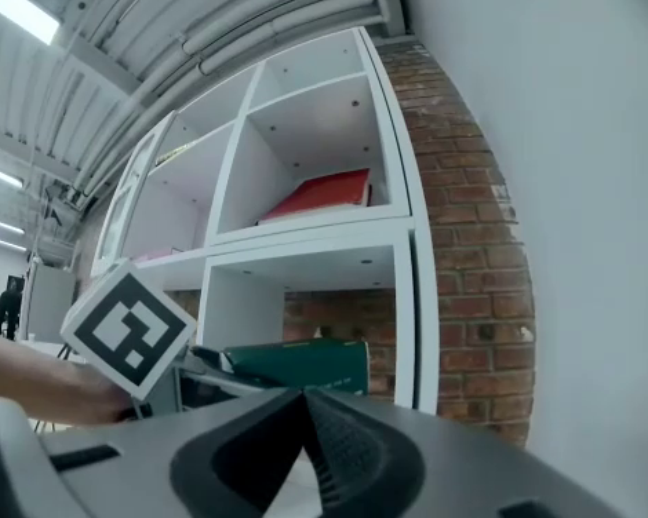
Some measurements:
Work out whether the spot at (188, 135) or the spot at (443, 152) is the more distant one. the spot at (188, 135)
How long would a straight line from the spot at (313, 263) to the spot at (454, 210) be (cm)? 45cm
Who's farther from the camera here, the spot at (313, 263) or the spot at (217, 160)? the spot at (217, 160)
